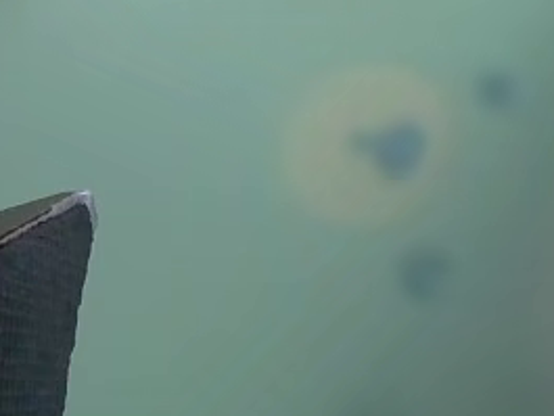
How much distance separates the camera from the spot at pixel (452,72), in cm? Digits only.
18.7
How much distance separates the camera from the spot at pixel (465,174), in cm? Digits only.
16.9
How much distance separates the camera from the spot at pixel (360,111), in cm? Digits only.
17.9
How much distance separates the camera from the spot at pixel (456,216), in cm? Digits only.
16.3
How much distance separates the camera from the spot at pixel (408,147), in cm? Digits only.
17.3
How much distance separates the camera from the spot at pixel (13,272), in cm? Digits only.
8.0
